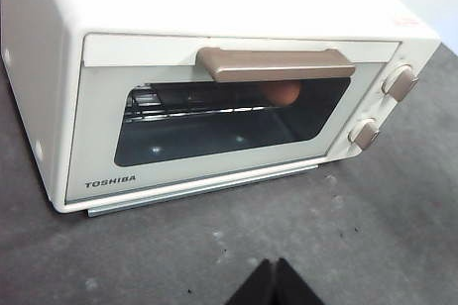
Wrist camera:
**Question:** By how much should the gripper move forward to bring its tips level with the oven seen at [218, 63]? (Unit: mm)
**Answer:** 201 millimetres.

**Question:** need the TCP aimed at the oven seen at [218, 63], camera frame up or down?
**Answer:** Up.

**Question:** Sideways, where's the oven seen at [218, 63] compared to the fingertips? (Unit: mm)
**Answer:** 39 millimetres left.

